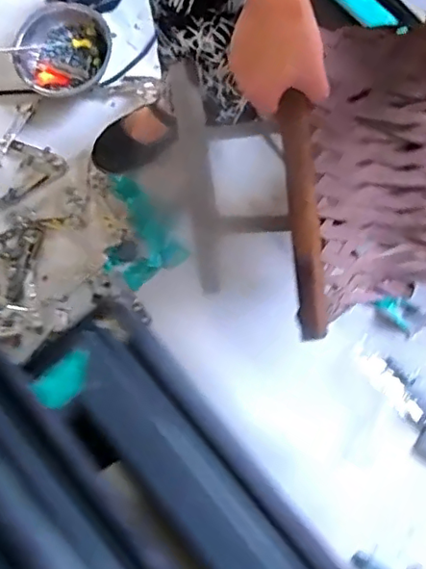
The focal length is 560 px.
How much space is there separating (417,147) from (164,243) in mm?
496

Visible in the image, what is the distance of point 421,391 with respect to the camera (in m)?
0.939

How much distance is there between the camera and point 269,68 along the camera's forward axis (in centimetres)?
49.6

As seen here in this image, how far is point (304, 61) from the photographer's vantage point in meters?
0.496

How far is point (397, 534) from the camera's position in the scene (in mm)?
919

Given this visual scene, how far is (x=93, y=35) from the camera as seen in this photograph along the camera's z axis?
43.11 inches

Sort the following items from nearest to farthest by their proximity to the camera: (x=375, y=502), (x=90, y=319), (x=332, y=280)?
(x=90, y=319) → (x=332, y=280) → (x=375, y=502)

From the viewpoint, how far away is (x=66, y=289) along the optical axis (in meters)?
1.006

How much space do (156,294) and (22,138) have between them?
388 millimetres

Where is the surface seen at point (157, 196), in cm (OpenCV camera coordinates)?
(-10.1, -15.8, 101.6)

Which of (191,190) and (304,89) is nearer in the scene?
(304,89)

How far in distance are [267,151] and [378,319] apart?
1.182 feet

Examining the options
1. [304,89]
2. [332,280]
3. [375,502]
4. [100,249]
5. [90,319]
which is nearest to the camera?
[90,319]

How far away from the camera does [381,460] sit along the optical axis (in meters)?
0.924

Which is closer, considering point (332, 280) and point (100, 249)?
point (332, 280)

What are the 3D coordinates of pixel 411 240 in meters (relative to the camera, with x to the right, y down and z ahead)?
(0.233, -0.052, 0.662)

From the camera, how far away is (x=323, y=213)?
0.583 meters

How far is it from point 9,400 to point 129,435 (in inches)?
4.06

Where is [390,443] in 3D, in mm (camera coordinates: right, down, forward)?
(296, 264, 931)

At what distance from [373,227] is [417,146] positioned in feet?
0.330

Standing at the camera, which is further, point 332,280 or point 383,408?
point 383,408

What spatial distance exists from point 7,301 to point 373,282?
65.0 cm

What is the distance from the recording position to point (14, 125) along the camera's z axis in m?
1.103
